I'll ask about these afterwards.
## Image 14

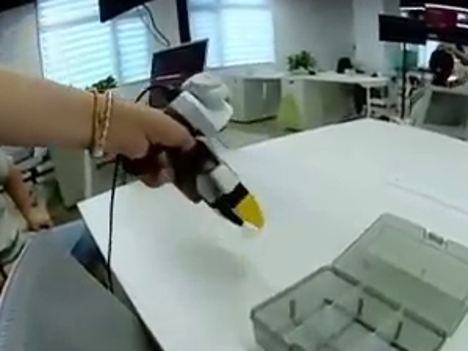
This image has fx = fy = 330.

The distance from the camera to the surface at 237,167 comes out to 34.5 in.
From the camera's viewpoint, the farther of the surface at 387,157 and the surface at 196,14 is the surface at 196,14.
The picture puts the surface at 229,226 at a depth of 22.4 in.
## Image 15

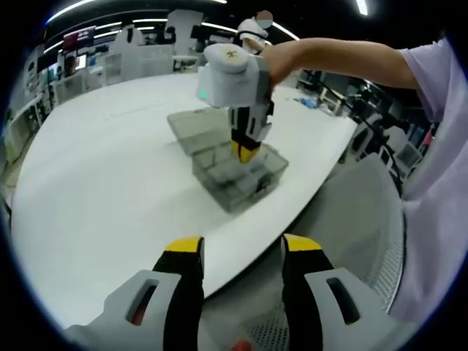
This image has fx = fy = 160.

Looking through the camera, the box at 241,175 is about 12.6 in away.
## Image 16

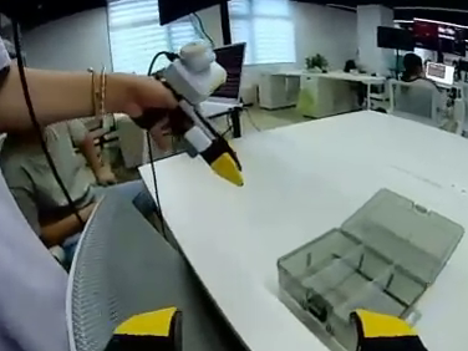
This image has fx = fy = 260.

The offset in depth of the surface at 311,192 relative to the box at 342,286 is 9.7 in.
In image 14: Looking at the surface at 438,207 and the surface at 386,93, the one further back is the surface at 386,93.
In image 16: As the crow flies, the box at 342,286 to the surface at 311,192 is 10.7 in.
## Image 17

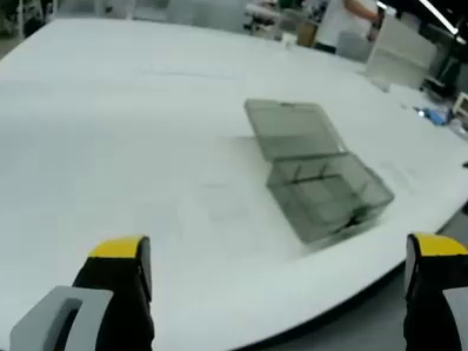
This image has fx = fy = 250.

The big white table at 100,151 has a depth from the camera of 12.9 in.
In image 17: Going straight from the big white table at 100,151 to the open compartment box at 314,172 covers 12.8 in.
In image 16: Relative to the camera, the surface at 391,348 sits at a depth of 2.4 in.
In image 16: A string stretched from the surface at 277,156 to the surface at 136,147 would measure 91.8 in.
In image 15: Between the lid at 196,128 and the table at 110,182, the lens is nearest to the table.
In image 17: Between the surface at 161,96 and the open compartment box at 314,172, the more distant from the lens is the surface at 161,96.
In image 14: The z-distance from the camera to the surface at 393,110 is 159.5 in.
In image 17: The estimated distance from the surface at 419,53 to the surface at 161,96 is 61.3 in.
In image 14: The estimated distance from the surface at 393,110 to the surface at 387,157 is 146.6 in.
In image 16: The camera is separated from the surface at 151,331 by 3.3 in.
